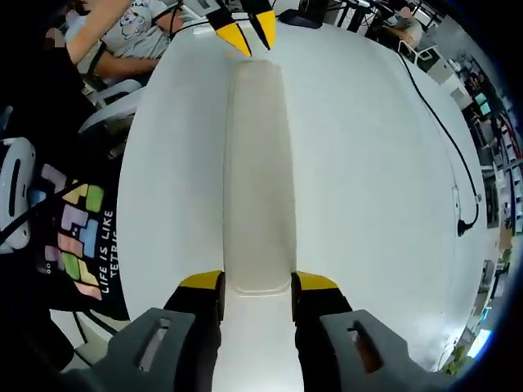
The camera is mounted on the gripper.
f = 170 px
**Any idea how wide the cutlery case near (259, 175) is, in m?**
0.054 m

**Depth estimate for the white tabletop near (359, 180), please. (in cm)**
16.9 cm

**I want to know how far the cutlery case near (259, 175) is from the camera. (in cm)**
13.1 cm

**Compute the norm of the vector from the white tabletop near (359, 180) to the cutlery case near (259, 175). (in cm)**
11.9 cm

